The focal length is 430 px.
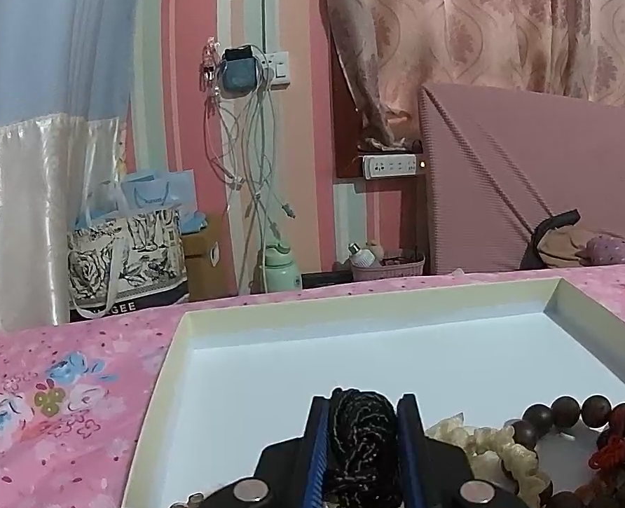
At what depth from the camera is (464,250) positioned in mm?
1094

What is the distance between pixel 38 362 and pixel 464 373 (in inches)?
13.61

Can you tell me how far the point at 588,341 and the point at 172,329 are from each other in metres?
0.35

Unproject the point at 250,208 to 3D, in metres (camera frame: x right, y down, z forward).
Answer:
(-0.166, -0.123, 1.149)

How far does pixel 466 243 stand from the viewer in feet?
3.58

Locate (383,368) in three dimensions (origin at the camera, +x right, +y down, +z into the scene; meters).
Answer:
(0.049, 0.079, 0.293)

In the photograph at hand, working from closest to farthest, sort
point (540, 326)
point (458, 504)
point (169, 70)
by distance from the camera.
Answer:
point (458, 504), point (540, 326), point (169, 70)

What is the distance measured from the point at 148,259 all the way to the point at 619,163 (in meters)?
1.37

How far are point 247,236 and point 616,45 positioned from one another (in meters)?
1.38

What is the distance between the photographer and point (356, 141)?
1.13m

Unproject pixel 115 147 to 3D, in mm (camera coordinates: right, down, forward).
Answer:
(-522, -289, 1039)

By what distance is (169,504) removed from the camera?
0.18 metres

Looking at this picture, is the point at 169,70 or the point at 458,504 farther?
the point at 169,70

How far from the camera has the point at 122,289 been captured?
693mm

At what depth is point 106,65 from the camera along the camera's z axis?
0.93 metres

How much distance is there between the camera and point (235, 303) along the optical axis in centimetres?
40.6

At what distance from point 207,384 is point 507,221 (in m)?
1.03

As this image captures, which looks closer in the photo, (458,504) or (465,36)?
(458,504)

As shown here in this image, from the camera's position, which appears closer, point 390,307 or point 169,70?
point 390,307

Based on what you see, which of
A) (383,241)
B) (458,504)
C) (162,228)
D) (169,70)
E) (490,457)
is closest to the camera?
(458,504)

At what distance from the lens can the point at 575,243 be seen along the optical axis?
1.03 meters

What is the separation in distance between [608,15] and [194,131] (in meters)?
1.38

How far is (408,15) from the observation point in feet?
3.32
